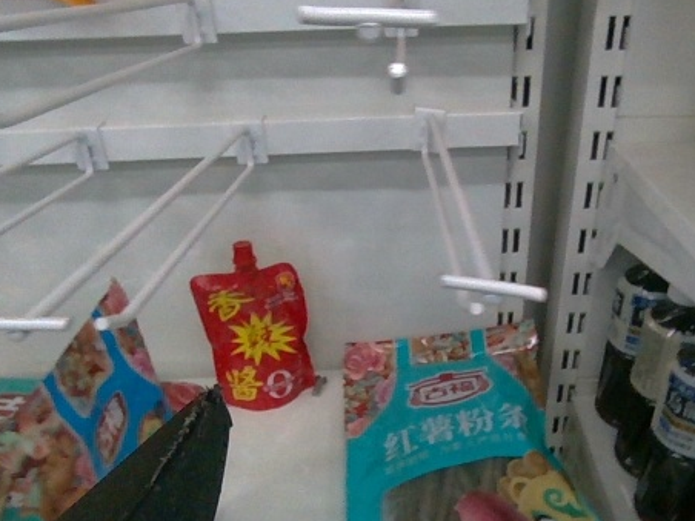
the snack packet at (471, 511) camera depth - 44.1 centimetres
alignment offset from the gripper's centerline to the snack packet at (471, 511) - right 2.8 centimetres, down 29.8 centimetres
